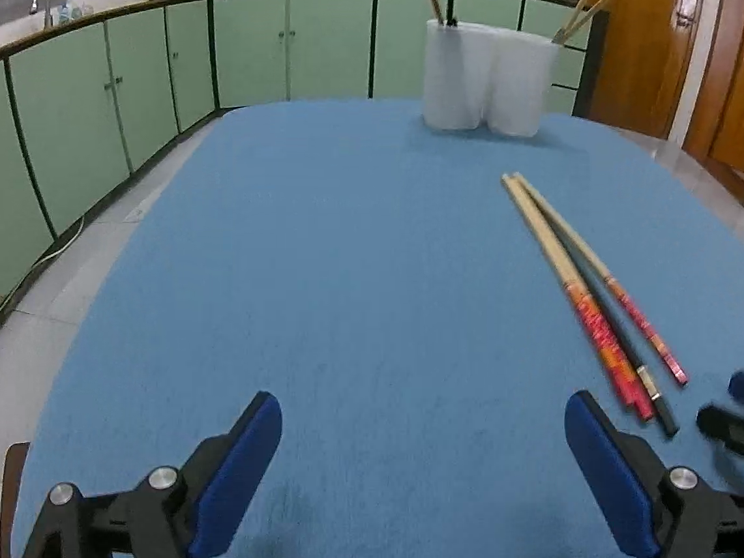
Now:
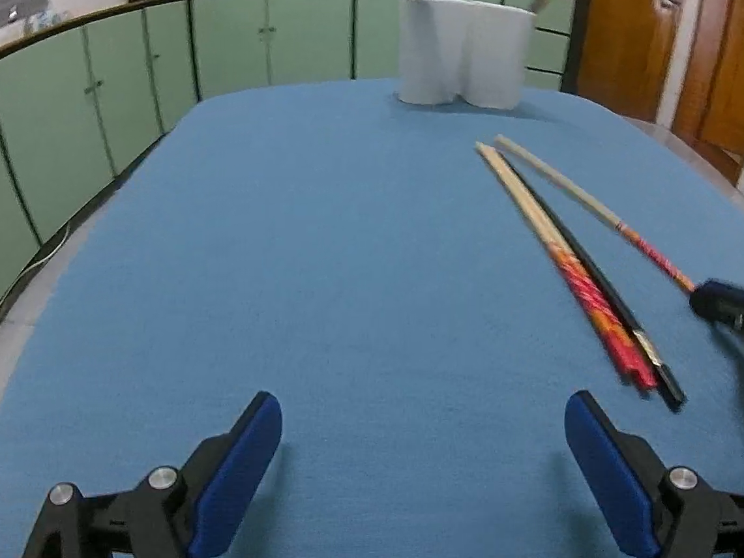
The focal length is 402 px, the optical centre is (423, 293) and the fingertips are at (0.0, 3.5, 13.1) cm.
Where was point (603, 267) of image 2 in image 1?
[615, 307]
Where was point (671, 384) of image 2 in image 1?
[669, 416]
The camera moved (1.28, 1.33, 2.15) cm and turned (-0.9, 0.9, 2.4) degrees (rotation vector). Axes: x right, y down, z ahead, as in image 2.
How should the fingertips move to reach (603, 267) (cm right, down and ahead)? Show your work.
Match in image 1: (615, 307)
Lens distortion: too large to triangulate
Estimated depth ≈ 20.8 cm
Right of the camera ≈ 10.0 cm
Down from the camera ≈ -1.4 cm
From the fingertips = (right, down, depth) - fingertips = (10.0, -1.4, 20.8) - (0.0, 3.5, 13.1) = (10.0, -4.9, 7.7) cm
If I closed now, would that point be between the fingertips? no
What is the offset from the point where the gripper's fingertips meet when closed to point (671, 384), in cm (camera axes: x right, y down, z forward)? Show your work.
Match in image 1: (669, 416)
Lens distortion: too large to triangulate
Estimated depth ≈ 14.4 cm
Right of the camera ≈ 10.5 cm
Down from the camera ≈ 3.9 cm
From the fingertips = (right, down, depth) - fingertips = (10.5, 3.9, 14.4) - (0.0, 3.5, 13.1) = (10.5, 0.4, 1.3) cm
If I closed now, would that point be between the fingertips? no
